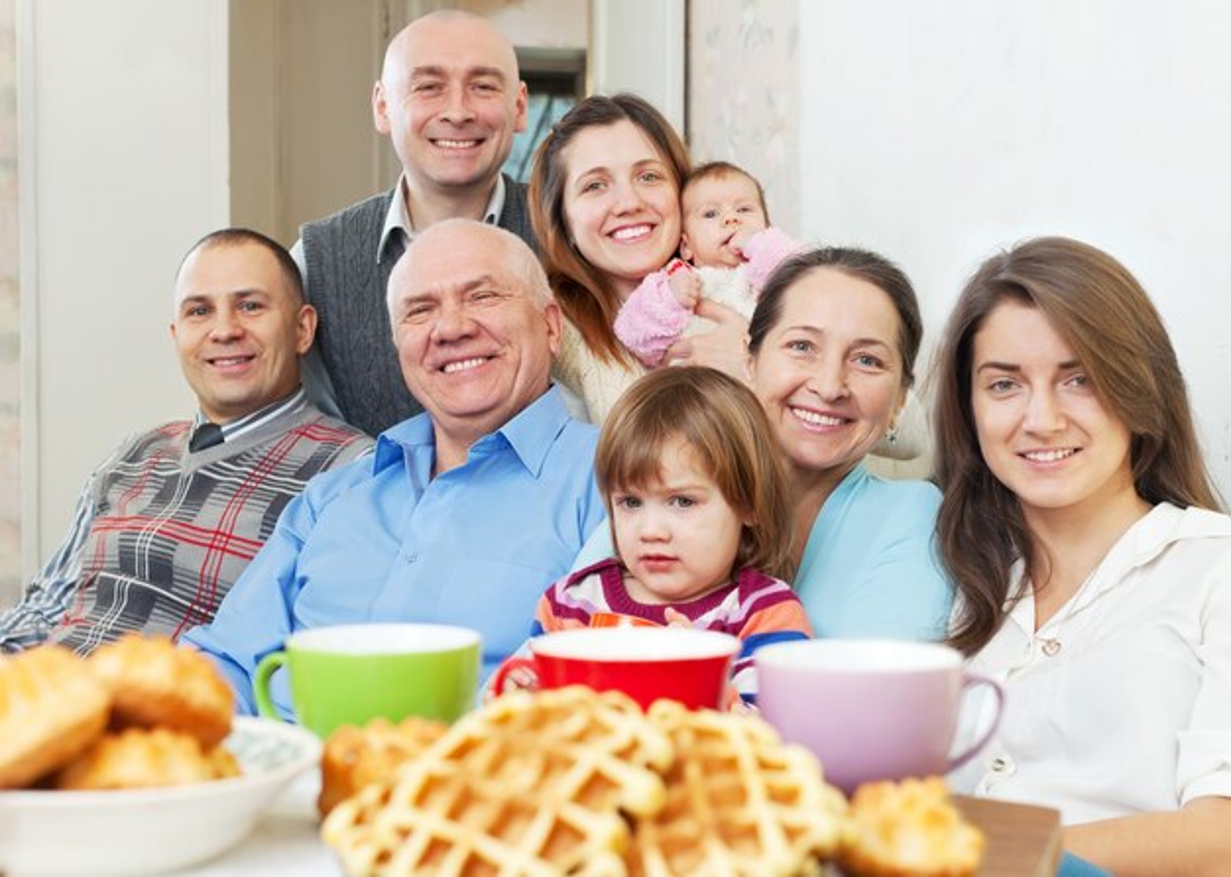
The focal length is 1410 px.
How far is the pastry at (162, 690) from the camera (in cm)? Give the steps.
Endpoints: (88, 662), (234, 697)
Real size ≈ 7.4 cm
Size in the image = √((234 - 88)² + (697 - 662)²) = 150 px
Depth = focal length × real size / size in the image = 1410 × 7.4 / 150 = 69.6 cm
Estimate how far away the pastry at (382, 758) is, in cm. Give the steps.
Endpoints: (317, 806), (446, 724)
Real size ≈ 7.8 cm
Size in the image = √((446 - 317)² + (806 - 724)²) = 153 px
Depth = focal length × real size / size in the image = 1410 × 7.8 / 153 = 71.9 cm
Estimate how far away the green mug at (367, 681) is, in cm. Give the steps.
Endpoints: (252, 691), (481, 665)
Real size ≈ 13.1 cm
Size in the image = √((481 - 252)² + (691 - 665)²) = 230 px
Depth = focal length × real size / size in the image = 1410 × 13.1 / 230 = 80.3 cm
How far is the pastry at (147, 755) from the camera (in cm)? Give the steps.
Endpoints: (58, 775), (240, 769)
Real size ≈ 8.7 cm
Size in the image = √((240 - 58)² + (775 - 769)²) = 182 px
Depth = focal length × real size / size in the image = 1410 × 8.7 / 182 = 67.4 cm
